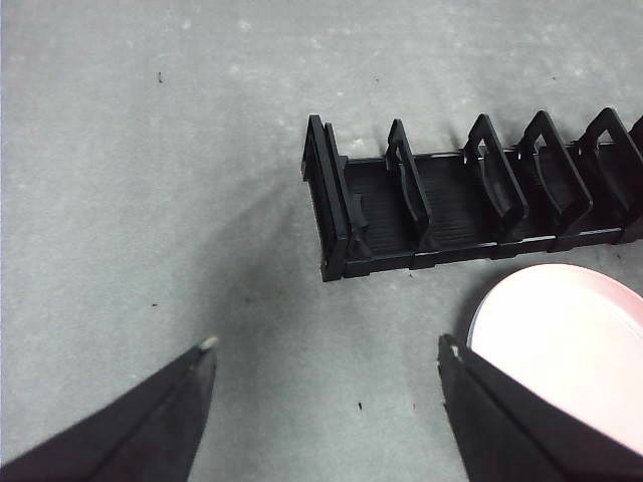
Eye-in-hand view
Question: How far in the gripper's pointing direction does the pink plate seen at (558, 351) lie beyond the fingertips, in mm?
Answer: 230mm.

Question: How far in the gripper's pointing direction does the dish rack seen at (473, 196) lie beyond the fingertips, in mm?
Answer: 330mm.

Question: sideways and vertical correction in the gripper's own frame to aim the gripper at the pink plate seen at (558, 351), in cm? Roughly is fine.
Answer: It's 19cm to the right and 15cm down.

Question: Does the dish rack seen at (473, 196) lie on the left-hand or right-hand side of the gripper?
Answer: Right, no doubt.

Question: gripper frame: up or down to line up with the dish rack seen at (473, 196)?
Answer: It's down in the gripper's frame.

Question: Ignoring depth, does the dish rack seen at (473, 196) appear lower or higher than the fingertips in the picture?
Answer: The dish rack seen at (473, 196) is higher in the picture.

